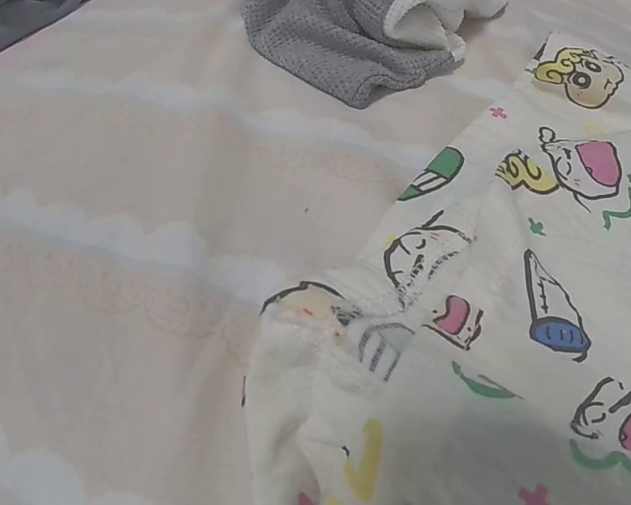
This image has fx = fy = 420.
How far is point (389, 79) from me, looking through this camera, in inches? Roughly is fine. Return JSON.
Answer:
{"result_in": 8}
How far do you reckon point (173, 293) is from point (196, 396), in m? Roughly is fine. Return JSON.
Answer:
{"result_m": 0.04}
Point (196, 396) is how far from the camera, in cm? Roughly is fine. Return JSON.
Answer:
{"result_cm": 11}
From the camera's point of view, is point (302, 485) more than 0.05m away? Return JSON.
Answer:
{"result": true}
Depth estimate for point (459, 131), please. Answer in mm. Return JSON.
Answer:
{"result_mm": 188}
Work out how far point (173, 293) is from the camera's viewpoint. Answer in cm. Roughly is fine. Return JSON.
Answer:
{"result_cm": 14}
